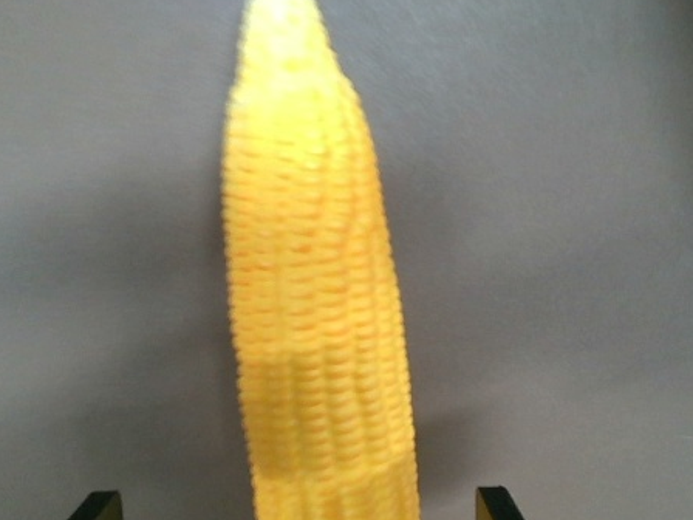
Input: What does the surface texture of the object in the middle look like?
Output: It is covered in rows of small, rounded bumps that look like kernels.
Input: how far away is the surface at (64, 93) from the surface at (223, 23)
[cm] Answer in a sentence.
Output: That's roughly 5.0 cm.
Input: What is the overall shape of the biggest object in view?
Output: Long and tapered at one end
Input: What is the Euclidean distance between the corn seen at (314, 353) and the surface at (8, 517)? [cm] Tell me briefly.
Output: About 13.0 cm, straight-line.
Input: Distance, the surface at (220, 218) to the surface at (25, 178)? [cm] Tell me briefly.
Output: ~5.8 cm
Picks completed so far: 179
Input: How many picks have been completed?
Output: 179 picks
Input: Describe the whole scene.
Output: A yellow ear of corn lies on a plain grey surface, running from the top of the view to the bottom. The image is slightly blurry, with soft shadows on the surface. Two dark tips, likely the gripper's fingers, show at the bottom edge.
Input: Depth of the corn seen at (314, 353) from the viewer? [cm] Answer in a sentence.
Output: That's 15.8 cm.
